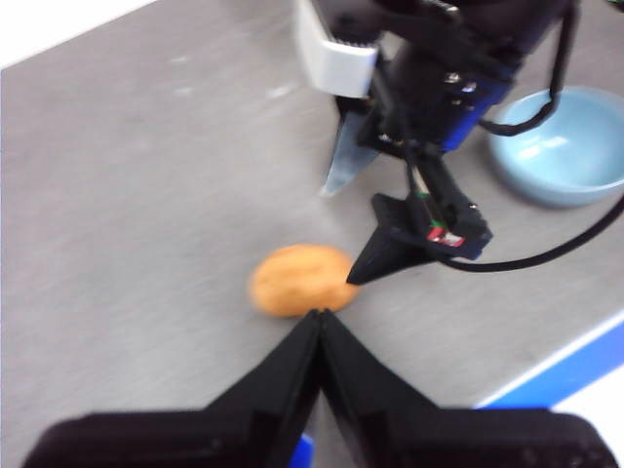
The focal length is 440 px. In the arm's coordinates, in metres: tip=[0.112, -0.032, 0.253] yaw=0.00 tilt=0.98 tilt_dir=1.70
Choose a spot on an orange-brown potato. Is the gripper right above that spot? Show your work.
Orange-brown potato: at (299, 278)
Where the gripper would land: (387, 467)
Gap right in the image ≈ -0.057 m
Gap up in the image ≈ 0.137 m
Image right, in the arm's axes = (cos(yaw), sin(yaw)) = (cos(0.00), sin(0.00)) = (1.000, 0.000)
Image up, in the arm's axes = (-sin(yaw), cos(yaw)) = (0.000, 1.000)
Move = gap right * image right + gap up * image up = -0.057 * (1.000, 0.000) + 0.137 * (0.000, 1.000) = (-0.057, 0.137) m
New position = tip + move = (0.112, -0.032) + (-0.057, 0.137) = (0.055, 0.105) m
Length of the move = sqrt((-0.057)^2 + 0.137^2) = 0.148 m
Lined up (within 0.02 m)? 0.148 >= 0.02, so no
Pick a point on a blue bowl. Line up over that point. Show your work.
Blue bowl: at (564, 163)
Where the gripper would land: (387, 467)
Gap right in the image ≈ 0.193 m
Gap up in the image ≈ 0.253 m
Image right, in the arm's axes = (cos(yaw), sin(yaw)) = (cos(0.00), sin(0.00)) = (1.000, 0.000)
Image up, in the arm's axes = (-sin(yaw), cos(yaw)) = (0.000, 1.000)
Move = gap right * image right + gap up * image up = 0.193 * (1.000, 0.000) + 0.253 * (0.000, 1.000) = (0.193, 0.253) m
New position = tip + move = (0.112, -0.032) + (0.193, 0.253) = (0.305, 0.221) m
Length of the move = sqrt(0.193^2 + 0.253^2) = 0.318 m
Lined up before moving (within 0.02 m)? 0.318 >= 0.02, so no
